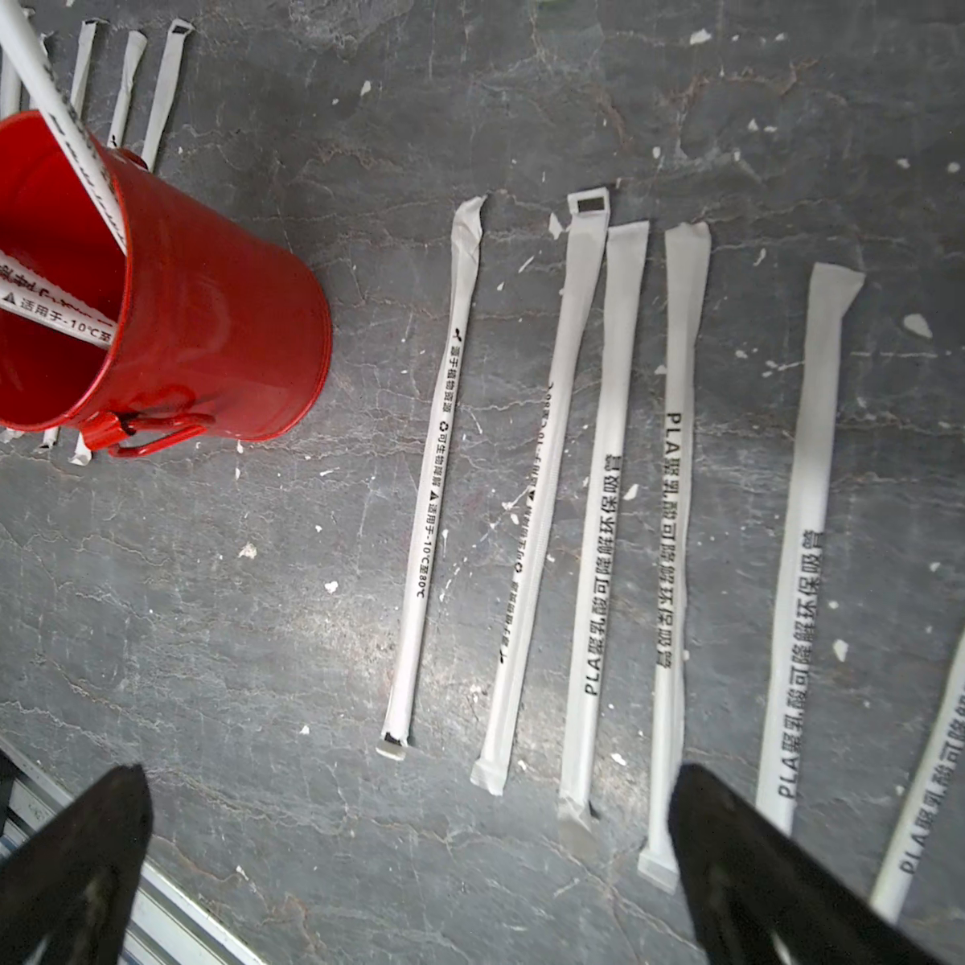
1. Determine the axial distance between the fingertips and the straw at (30, 303). Answer in a sentence.
The axial distance from the jaws to the straw at (30, 303) is 12.4 cm.
2. Compute the distance from the fingertips to the red can at (217, 356). Reply in plain English.
Distance from the fingertips to the red can at (217, 356): 15.7 cm.
3. Which way must you shift to be aligned with the straw at (30, 303): left or right? Answer in a sentence.
With respect to the fingers, the straw at (30, 303) is located on the left.
4. In the end effector's frame, where vertically is the straw at (30, 303) compared with the gripper's line of pointing? Answer in a sentence.
Looking through the wrist camera, the vertical separation between the gripper's forward line and the straw at (30, 303) is 5.7 cm up.
